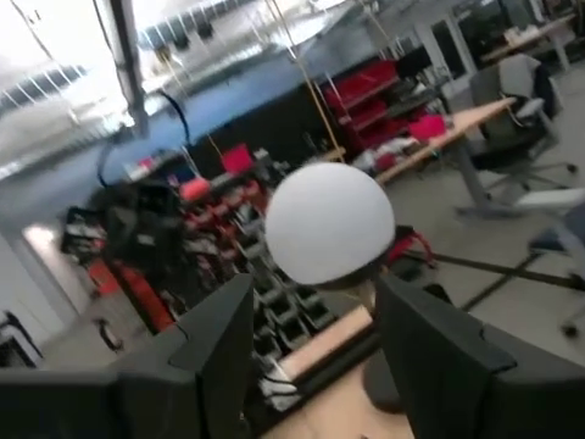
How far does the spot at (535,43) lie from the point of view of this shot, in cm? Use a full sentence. In camera coordinates, the spot at (535,43) has a depth of 536.3 centimetres.
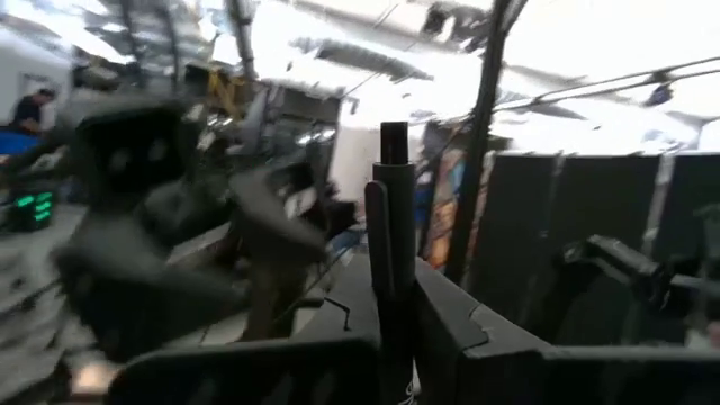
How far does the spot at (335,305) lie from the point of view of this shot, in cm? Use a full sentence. In camera coordinates, the spot at (335,305) has a depth of 7.2 centimetres.
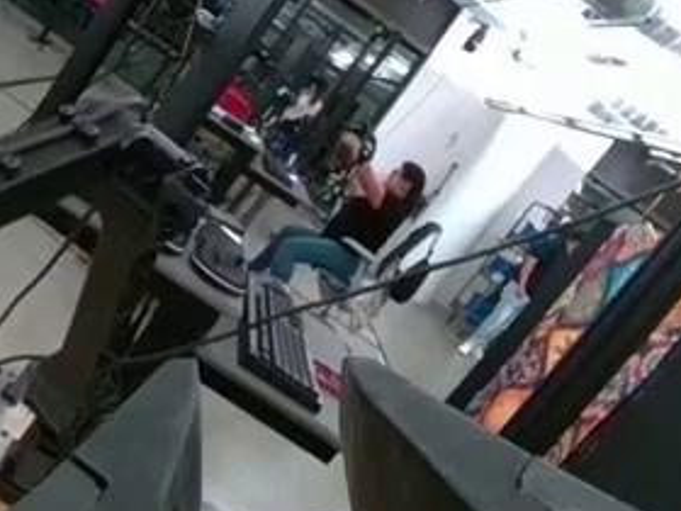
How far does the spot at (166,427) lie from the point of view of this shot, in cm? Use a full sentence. In camera coordinates, the spot at (166,427) has a depth of 7.9 centimetres.
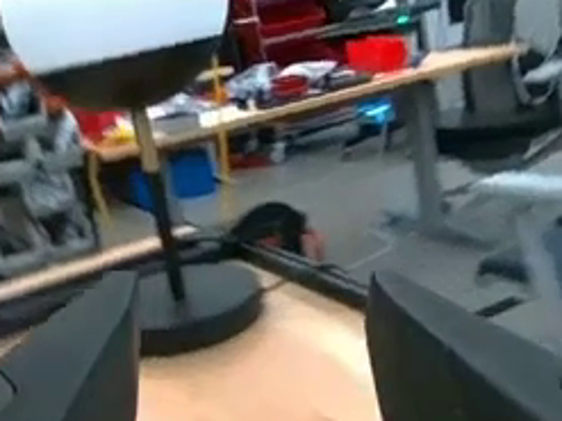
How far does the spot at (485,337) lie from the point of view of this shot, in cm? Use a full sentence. In camera coordinates, the spot at (485,337) has a depth of 8.5 centimetres.
